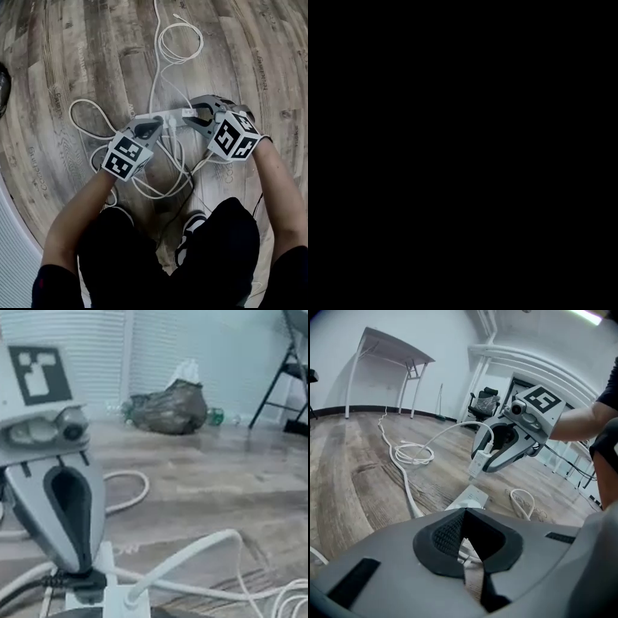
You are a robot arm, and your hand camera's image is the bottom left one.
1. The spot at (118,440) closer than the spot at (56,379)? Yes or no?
No.
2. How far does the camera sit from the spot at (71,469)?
7.2 inches.
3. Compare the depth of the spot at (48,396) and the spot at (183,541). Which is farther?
The spot at (183,541).
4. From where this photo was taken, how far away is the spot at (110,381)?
38.0 inches.
